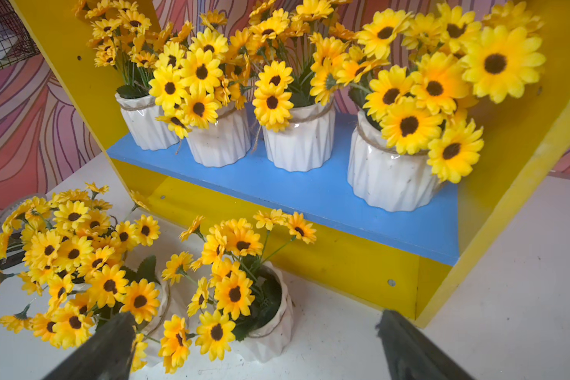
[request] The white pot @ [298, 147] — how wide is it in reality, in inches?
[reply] Somewhere near 3.3 in.
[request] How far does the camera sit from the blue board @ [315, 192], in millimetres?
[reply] The depth is 309 mm.
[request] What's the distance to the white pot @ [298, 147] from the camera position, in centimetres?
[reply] Roughly 30.8 cm.
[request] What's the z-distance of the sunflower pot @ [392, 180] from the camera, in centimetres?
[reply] Roughly 24.7 cm from the viewpoint.
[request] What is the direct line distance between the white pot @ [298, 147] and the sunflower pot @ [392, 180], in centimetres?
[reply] They're about 10.8 cm apart.
